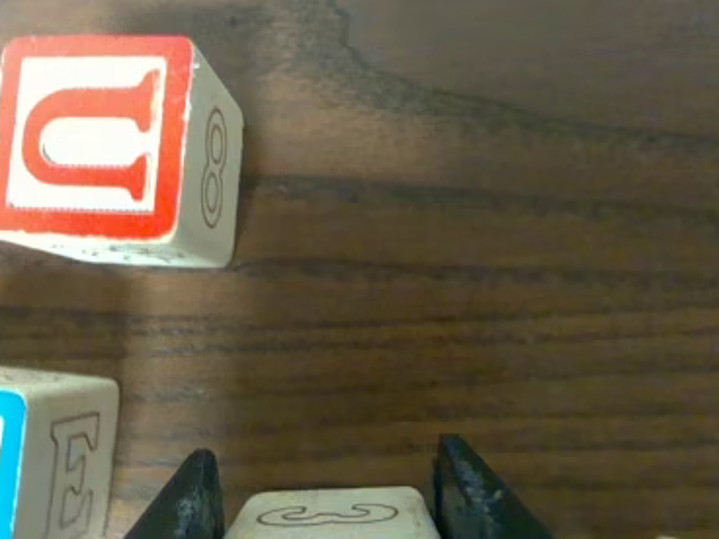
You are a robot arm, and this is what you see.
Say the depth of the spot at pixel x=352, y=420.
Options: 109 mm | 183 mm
109 mm
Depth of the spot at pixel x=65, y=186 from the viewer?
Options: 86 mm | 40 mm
86 mm
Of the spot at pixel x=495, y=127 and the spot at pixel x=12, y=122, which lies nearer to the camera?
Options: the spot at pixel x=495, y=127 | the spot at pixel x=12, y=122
the spot at pixel x=12, y=122
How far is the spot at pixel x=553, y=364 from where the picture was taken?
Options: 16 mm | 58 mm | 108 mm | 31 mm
108 mm
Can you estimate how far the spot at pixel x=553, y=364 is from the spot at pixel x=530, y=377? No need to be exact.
4 mm
